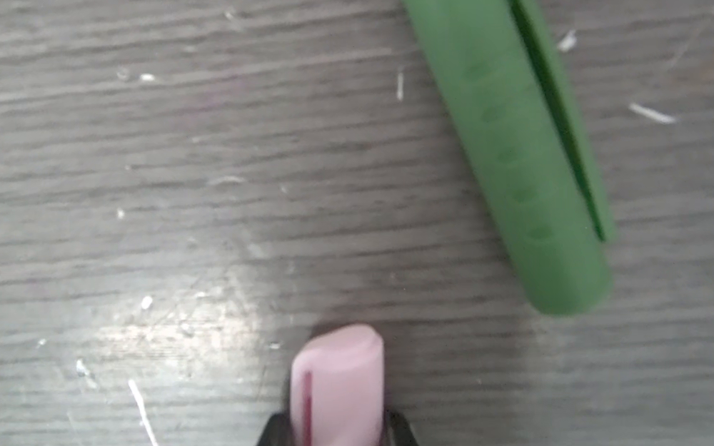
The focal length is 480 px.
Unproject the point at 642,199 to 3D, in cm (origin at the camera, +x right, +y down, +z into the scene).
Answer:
(4.7, -0.4, 8.1)

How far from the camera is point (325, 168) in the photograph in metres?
0.08

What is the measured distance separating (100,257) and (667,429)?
111 millimetres

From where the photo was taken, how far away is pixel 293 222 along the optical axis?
8.7 cm

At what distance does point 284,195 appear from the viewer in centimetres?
8.6

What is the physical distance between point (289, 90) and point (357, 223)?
0.03m

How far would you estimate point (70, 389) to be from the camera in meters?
0.10

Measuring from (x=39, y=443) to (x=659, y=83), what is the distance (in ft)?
0.46

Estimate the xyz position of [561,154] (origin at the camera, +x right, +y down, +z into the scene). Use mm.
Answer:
(30, -10, 71)

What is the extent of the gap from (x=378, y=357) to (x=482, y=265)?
0.03m

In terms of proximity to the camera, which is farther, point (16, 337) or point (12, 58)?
point (16, 337)

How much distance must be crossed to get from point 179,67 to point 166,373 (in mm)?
58

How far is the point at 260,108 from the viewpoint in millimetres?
81

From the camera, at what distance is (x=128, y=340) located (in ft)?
0.33

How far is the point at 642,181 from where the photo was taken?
0.262 feet

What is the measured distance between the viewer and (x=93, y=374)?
0.336ft

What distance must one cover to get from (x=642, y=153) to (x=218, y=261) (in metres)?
0.08

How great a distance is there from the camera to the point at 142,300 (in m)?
0.10

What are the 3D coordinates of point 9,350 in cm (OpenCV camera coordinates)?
(-7.3, 2.4, 10.2)
